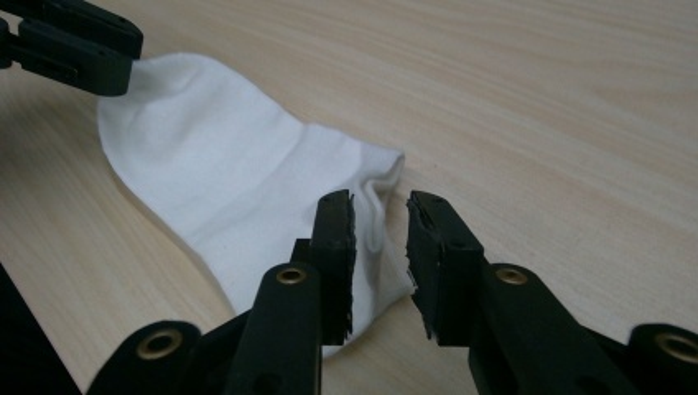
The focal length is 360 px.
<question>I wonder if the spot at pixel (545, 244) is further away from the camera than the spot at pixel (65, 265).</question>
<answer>Nope</answer>
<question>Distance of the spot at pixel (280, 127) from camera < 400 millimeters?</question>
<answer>Yep</answer>
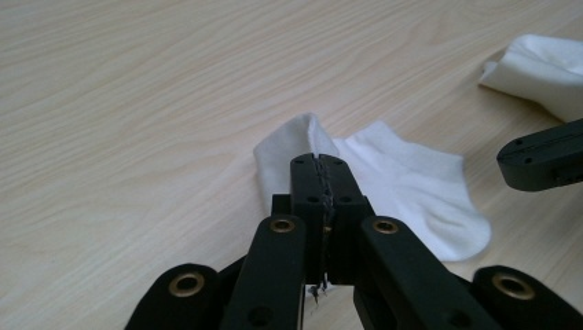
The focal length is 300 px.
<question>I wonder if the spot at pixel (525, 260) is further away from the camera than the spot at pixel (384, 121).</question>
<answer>Nope</answer>
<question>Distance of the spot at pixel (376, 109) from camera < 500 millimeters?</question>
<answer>Yep</answer>
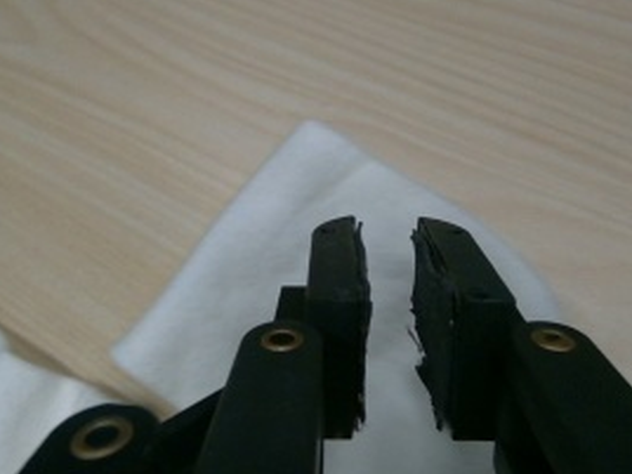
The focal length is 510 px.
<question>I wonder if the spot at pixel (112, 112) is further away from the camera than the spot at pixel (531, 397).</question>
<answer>Yep</answer>
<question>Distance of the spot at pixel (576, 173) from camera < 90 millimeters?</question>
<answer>Nope</answer>
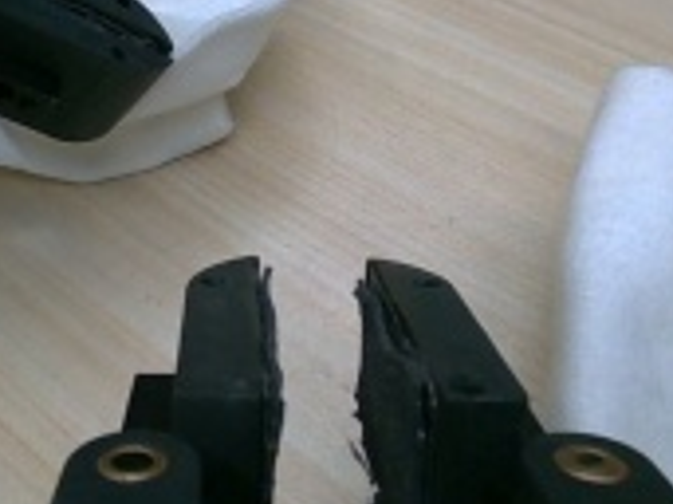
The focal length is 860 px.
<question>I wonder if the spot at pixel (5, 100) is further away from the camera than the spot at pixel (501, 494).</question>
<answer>Yep</answer>
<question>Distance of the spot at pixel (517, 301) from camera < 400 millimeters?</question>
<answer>Yep</answer>
